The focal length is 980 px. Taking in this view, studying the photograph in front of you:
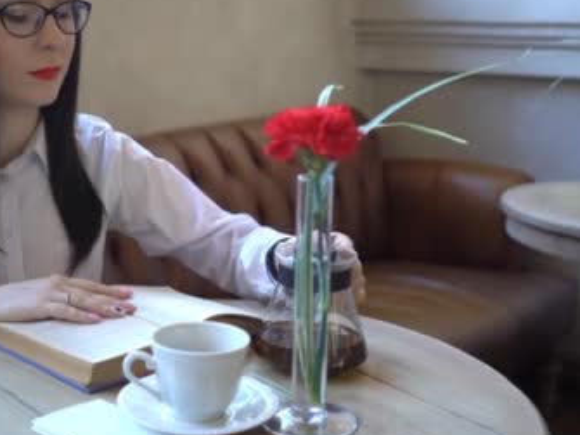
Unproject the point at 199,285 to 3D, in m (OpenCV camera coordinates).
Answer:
(-0.21, 0.16, 2.29)

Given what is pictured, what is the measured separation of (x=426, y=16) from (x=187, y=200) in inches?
68.2

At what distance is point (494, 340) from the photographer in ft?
7.76

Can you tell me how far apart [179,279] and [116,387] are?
1145 mm

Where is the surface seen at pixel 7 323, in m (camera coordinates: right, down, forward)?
(-0.35, 0.13, 1.18)

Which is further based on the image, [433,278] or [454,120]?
[454,120]

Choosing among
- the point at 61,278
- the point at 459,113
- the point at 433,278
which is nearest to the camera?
the point at 61,278

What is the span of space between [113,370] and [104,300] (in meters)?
0.17

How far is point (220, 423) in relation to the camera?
96cm

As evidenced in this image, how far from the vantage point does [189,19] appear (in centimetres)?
264

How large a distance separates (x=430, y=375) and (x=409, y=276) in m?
1.57

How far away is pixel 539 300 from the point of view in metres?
2.60

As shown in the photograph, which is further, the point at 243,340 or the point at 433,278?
the point at 433,278

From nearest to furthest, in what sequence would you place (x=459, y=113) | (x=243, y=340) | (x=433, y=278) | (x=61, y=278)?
(x=243, y=340), (x=61, y=278), (x=433, y=278), (x=459, y=113)

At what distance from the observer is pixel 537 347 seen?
8.50ft

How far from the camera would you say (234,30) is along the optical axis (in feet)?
9.19

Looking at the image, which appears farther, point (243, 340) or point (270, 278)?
point (270, 278)

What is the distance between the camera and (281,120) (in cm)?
83

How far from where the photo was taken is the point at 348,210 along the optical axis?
9.37ft

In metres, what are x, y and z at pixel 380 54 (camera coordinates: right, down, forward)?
(0.30, -0.54, 3.26)

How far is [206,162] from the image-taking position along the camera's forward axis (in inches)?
94.8

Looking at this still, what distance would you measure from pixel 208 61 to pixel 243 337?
73.0 inches

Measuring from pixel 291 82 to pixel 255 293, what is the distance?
168cm
